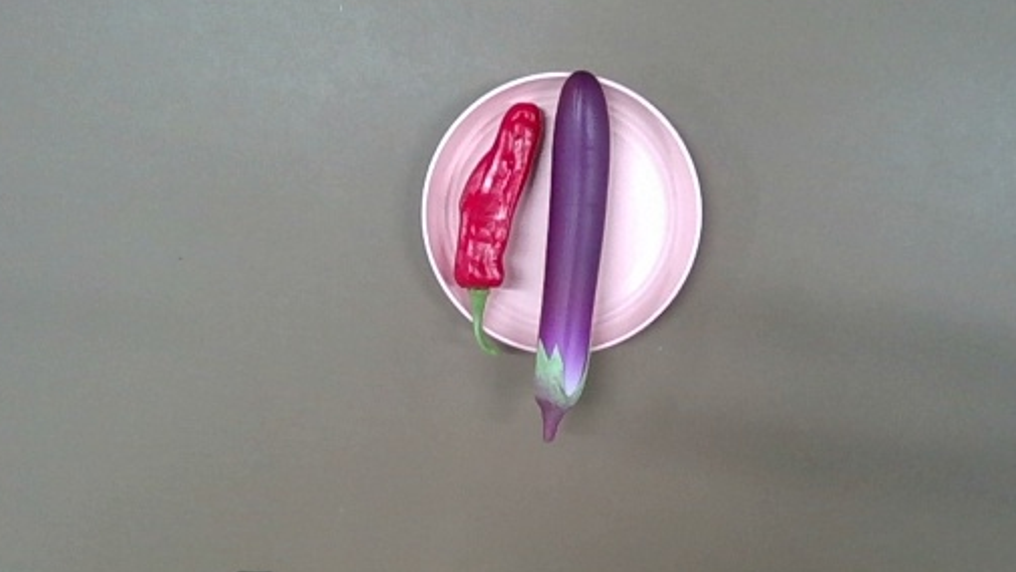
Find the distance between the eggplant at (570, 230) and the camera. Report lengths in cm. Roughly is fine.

53 cm

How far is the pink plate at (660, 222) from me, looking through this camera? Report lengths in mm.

563 mm

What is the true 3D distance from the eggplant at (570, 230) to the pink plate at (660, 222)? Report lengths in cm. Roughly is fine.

7 cm

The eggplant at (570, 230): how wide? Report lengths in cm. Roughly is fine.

4 cm

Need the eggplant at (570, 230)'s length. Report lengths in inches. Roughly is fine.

9 in

